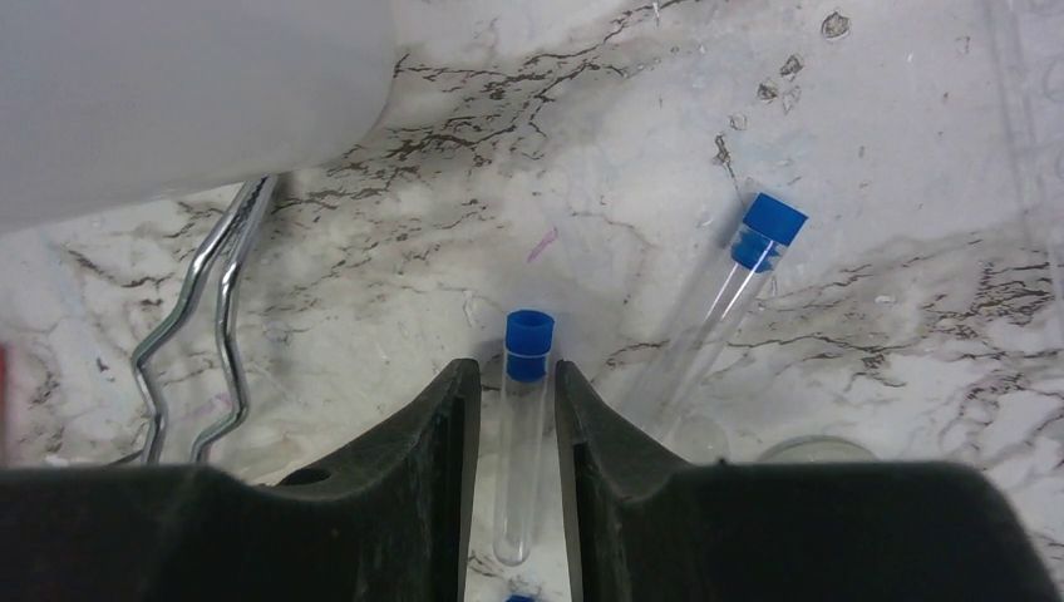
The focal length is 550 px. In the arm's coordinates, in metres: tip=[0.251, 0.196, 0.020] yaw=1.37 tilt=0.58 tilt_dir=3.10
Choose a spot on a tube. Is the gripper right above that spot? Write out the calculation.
Tube: at (530, 325)
Where the gripper would land: (516, 372)
Error right in the image ≈ 0.003 m
Error up in the image ≈ 0.013 m
Image right, in the arm's axes = (cos(yaw), sin(yaw)) = (cos(1.37), sin(1.37)) = (0.199, 0.980)
Image up, in the arm's axes = (-sin(yaw), cos(yaw)) = (-0.980, 0.199)
Move = error right * image right + error up * image up = 0.003 * (0.199, 0.980) + 0.013 * (-0.980, 0.199) = (-0.012, 0.006) m
Goal = tip + move = (0.251, 0.196) + (-0.012, 0.006) = (0.239, 0.202) m
Length of the move = sqrt((-0.012)^2 + 0.006^2) = 0.013 m
Lined up (within 0.02 m)? 0.013 < 0.02, so yes
